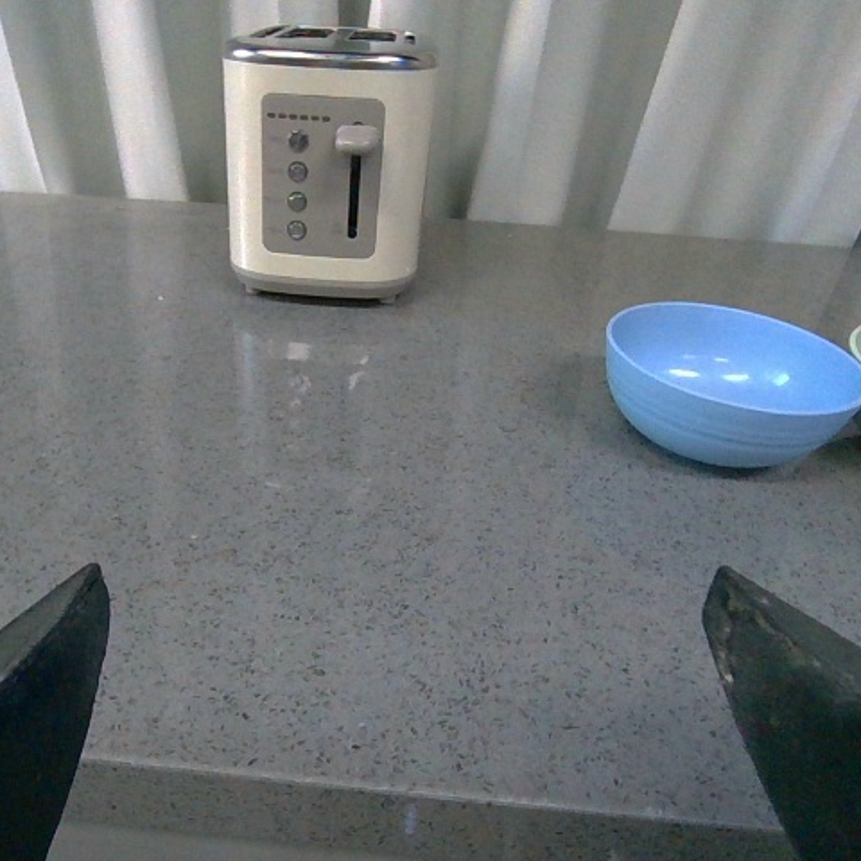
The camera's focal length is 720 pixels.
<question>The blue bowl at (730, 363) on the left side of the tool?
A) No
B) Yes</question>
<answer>A)</answer>
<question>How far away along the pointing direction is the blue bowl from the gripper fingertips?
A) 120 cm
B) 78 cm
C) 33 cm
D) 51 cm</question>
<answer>C)</answer>
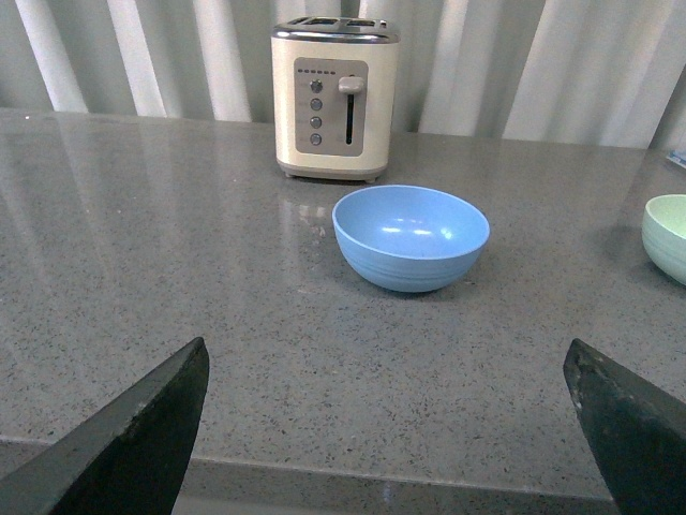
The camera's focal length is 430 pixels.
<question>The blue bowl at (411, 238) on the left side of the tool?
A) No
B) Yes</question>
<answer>A)</answer>
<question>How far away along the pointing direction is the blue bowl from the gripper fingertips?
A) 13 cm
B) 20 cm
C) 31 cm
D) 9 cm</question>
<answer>C)</answer>
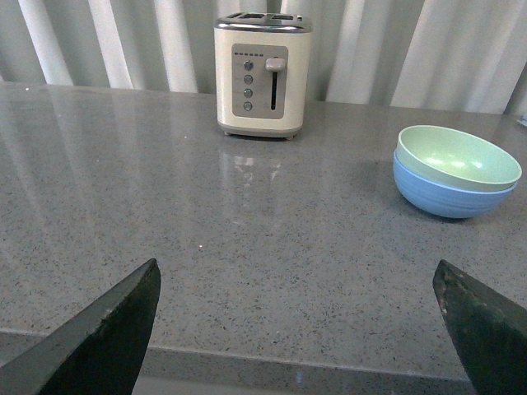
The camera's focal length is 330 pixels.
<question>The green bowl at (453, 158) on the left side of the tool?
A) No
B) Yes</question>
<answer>A)</answer>
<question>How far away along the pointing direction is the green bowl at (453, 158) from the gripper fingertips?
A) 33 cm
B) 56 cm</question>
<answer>A)</answer>
